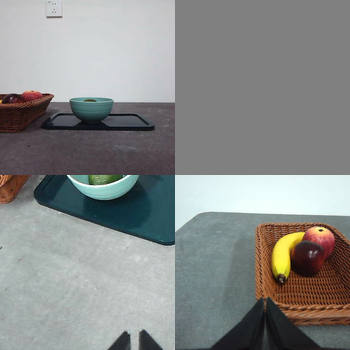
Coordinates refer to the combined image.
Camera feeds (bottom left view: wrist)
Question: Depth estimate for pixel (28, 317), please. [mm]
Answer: Estimated at 415 millimetres.

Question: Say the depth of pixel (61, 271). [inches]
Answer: Estimated at 17.4 inches.

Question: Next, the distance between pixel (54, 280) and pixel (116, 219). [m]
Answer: Straight line: 0.131 metres.

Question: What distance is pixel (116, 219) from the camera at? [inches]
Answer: Pixel (116, 219) sits about 18.3 inches away.

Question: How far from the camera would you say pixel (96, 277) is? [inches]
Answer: It's about 16.6 inches away.

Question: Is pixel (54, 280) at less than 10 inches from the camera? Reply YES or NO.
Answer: NO

